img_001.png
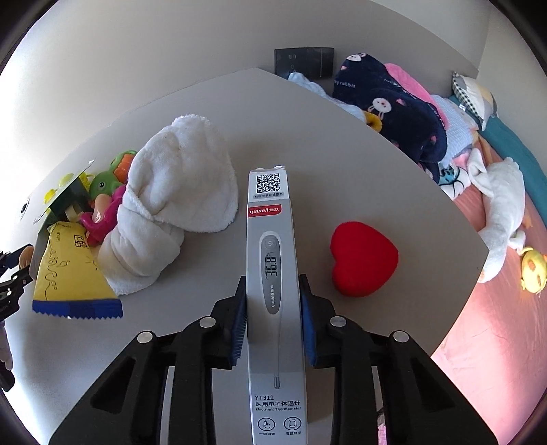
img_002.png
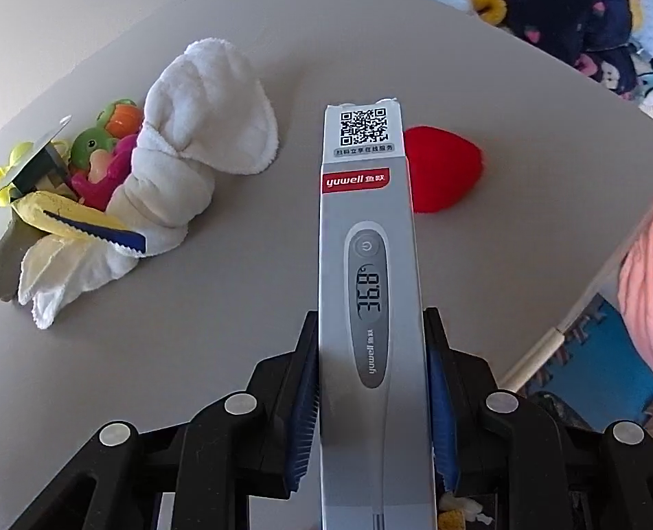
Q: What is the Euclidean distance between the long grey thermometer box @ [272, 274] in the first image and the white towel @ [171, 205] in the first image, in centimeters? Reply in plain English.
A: The Euclidean distance from the long grey thermometer box @ [272, 274] in the first image to the white towel @ [171, 205] in the first image measures 7.2 cm.
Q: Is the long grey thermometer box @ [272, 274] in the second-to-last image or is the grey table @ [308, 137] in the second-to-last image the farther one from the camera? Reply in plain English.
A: Comparing how far the long grey thermometer box @ [272, 274] in the second-to-last image and the grey table @ [308, 137] in the second-to-last image are from the camera, the farther is the grey table.
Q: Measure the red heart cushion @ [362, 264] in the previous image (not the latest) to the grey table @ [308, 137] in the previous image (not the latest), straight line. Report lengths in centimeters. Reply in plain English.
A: The direct distance between the red heart cushion @ [362, 264] in the previous image (not the latest) and the grey table @ [308, 137] in the previous image (not the latest) works out to 14.8 cm.
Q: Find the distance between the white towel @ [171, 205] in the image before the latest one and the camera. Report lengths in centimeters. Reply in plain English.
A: The white towel @ [171, 205] in the image before the latest one is at a depth of 11.6 cm.
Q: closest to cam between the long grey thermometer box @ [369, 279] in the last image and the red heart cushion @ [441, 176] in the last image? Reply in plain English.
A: Between the red heart cushion @ [441, 176] in the last image and the long grey thermometer box @ [369, 279] in the last image, the nearer to the camera turns out to be the long grey thermometer box.
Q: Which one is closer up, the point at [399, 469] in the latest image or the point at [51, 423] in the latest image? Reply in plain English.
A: For the point at [399, 469] in the latest image versus the point at [51, 423] in the latest image, closer to the camera is the point at [399, 469] in the latest image.
